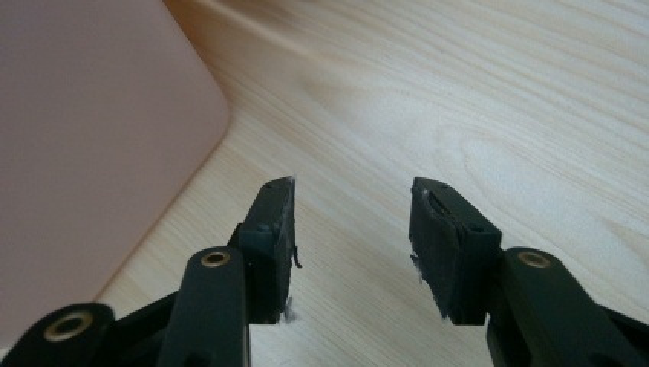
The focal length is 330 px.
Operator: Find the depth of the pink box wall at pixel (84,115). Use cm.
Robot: Looks like 11.4 centimetres.
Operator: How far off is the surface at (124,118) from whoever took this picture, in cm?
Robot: I'd say 12.6 centimetres.
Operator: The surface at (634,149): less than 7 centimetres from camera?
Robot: No.
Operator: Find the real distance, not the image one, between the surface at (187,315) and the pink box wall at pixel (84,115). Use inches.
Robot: Just about 3.7 inches.
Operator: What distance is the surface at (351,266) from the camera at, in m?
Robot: 0.153 metres.
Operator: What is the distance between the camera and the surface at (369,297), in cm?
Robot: Roughly 14.8 centimetres.
